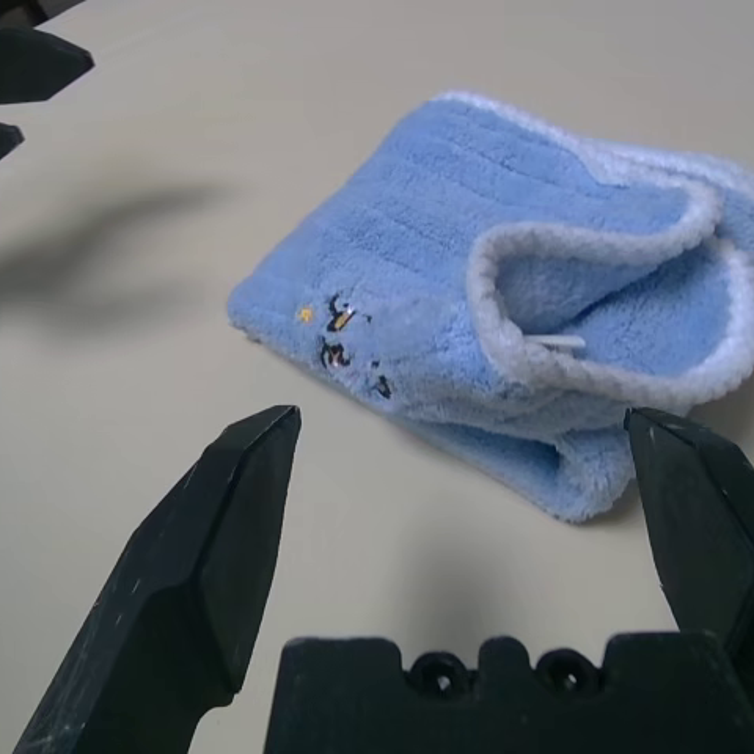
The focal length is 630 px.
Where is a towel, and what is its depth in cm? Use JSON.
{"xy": [514, 278], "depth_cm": 15.7}
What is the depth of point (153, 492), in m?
0.208
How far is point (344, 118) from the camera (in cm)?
35.0
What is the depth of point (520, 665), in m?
0.064
